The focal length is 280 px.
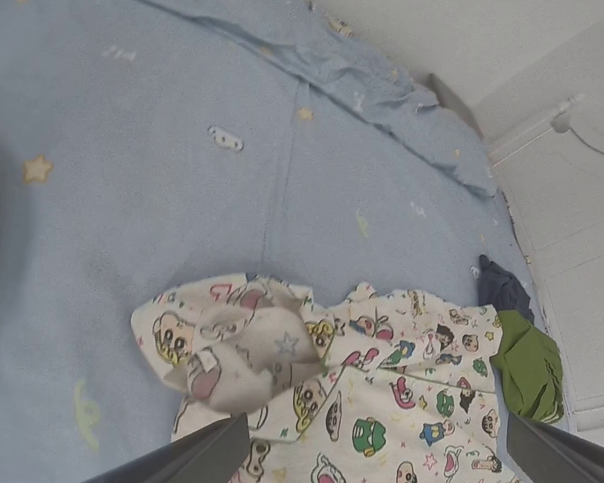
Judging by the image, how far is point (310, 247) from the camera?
0.384 m

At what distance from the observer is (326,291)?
0.362 meters

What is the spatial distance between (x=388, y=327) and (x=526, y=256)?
39.98 inches

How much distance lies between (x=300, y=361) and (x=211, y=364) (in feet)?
0.285

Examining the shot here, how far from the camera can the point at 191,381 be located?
0.683 ft

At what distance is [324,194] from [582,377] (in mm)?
1072

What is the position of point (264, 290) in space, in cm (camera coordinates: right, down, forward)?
(-3.8, 4.8, 29.0)

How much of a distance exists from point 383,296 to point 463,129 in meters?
0.837

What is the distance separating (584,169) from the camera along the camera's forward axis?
79.0 centimetres

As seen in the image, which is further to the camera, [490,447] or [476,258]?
[476,258]

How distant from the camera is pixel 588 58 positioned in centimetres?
84.1

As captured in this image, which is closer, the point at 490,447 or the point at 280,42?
the point at 490,447

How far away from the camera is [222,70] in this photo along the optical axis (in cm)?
46.6

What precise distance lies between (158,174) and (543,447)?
38.3 centimetres

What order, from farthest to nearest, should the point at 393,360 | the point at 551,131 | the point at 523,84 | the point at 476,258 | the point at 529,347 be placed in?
the point at 523,84, the point at 551,131, the point at 476,258, the point at 529,347, the point at 393,360

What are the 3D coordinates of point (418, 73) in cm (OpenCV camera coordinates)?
(61.9, -101.1, 146.6)

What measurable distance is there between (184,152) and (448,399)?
0.517 metres

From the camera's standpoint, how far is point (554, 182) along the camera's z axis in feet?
2.971

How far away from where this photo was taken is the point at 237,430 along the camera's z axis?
0.284 feet

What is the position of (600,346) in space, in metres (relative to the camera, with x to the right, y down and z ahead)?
(0.997, 0.334, 0.571)

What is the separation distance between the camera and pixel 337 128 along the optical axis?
0.565 metres

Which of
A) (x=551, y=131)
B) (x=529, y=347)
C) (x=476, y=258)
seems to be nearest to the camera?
(x=529, y=347)
